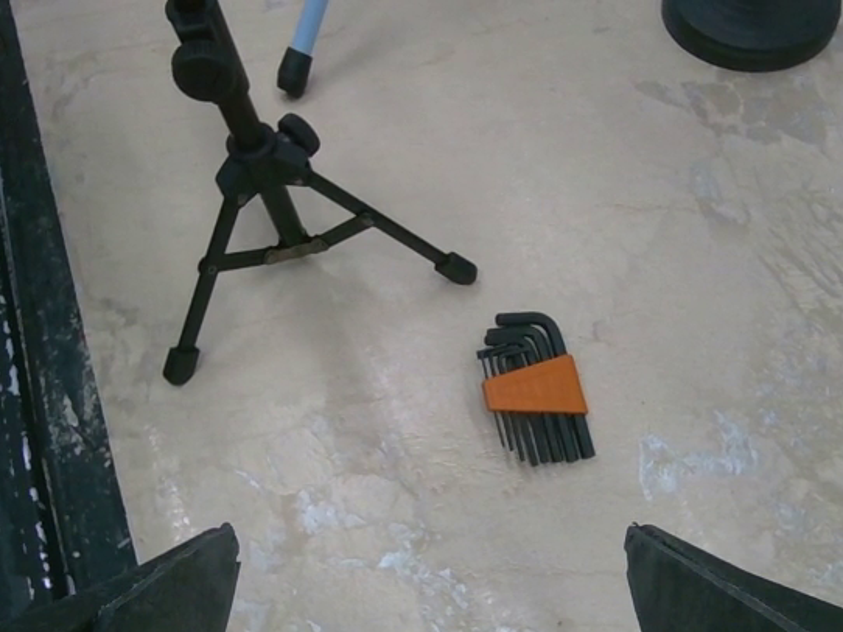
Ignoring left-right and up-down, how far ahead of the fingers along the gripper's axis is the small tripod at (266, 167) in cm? 20.6
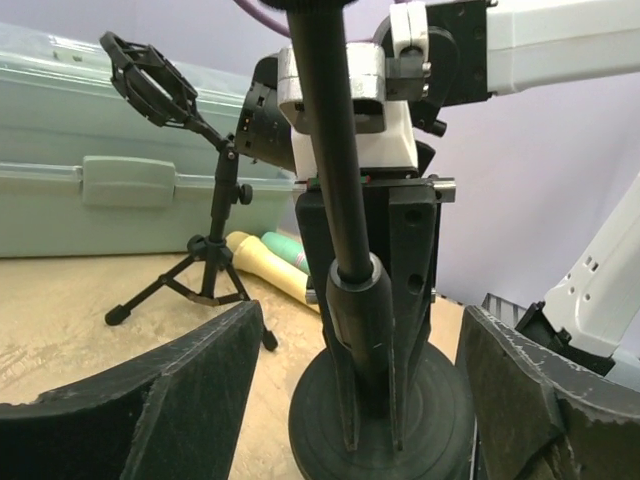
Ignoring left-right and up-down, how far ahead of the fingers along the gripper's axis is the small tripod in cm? 23.4
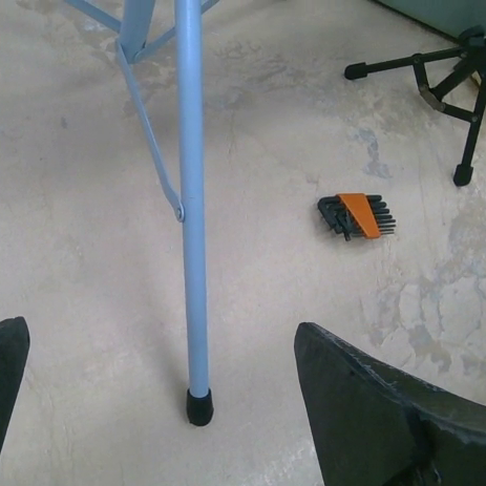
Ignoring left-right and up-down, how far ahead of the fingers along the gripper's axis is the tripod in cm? 33.2
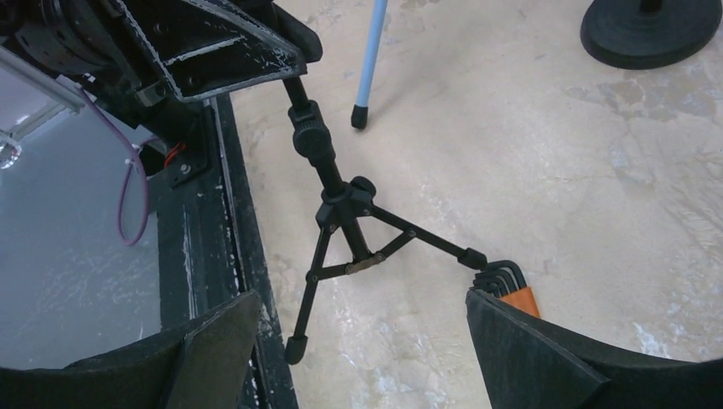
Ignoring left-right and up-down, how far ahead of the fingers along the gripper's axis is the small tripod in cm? 10.6
